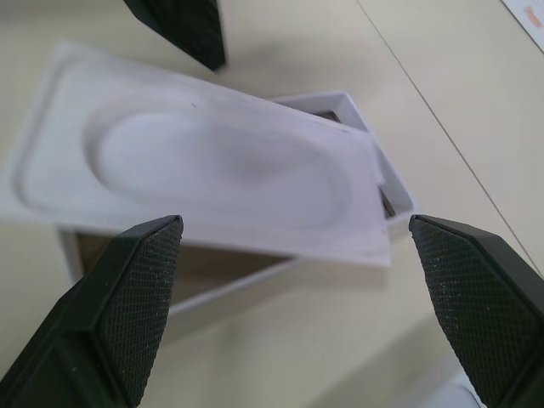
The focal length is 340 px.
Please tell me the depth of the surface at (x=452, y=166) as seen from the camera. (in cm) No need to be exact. ~25 cm
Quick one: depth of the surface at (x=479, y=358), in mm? ~69 mm
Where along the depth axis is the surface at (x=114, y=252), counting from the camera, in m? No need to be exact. ~0.07 m
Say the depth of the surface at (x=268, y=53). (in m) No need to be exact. ~0.24 m
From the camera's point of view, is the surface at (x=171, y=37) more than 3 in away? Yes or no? yes
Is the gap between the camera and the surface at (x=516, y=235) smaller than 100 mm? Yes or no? no
